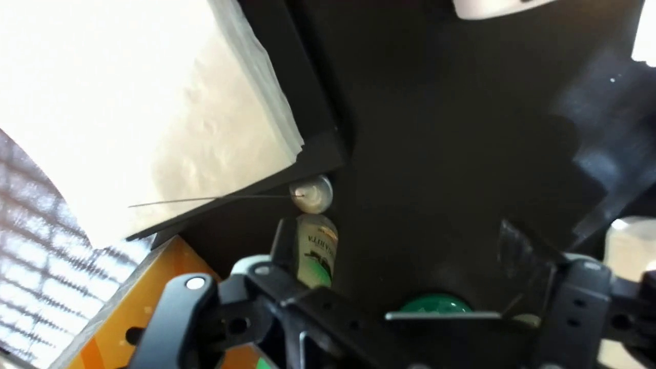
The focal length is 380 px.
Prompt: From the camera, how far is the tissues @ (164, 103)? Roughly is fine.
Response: ~9in

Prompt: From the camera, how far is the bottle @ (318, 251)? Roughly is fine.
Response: ~12in

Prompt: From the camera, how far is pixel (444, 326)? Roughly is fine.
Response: ~4in

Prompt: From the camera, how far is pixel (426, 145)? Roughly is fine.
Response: ~12in

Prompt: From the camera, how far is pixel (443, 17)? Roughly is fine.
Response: ~11in

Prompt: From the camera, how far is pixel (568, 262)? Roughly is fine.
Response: ~5in

